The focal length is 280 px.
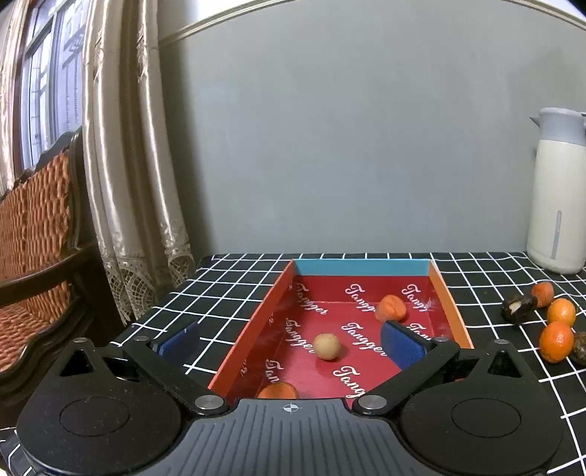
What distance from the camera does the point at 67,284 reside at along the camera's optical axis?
0.526 m

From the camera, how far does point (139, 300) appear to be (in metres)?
0.514

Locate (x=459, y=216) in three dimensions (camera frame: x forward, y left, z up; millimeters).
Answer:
(442, -304, 43)

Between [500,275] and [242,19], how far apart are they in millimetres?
672

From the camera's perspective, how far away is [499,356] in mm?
71

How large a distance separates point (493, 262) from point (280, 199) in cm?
41.0

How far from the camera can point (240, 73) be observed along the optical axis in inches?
19.18

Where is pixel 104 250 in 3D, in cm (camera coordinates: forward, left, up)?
(49.7, 40.6, -2.1)

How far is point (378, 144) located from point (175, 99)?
45.7 centimetres

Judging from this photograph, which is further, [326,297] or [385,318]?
[326,297]

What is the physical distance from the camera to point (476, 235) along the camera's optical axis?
438 mm

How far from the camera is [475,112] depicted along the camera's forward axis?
1.239 ft

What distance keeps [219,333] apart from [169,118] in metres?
0.516

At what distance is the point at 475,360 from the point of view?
0.244ft

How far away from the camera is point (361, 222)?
0.506 metres

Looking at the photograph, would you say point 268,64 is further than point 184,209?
No

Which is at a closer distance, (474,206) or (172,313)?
(172,313)

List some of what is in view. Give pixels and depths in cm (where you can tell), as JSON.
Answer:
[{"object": "orange fruit", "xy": [393, 307], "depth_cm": 27.0}, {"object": "red-lined box", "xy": [254, 324], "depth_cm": 21.5}, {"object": "curtain", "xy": [123, 165], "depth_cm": 47.6}, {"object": "wooden sofa", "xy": [35, 228]}, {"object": "tan ball fruit", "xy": [328, 345], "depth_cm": 22.4}]
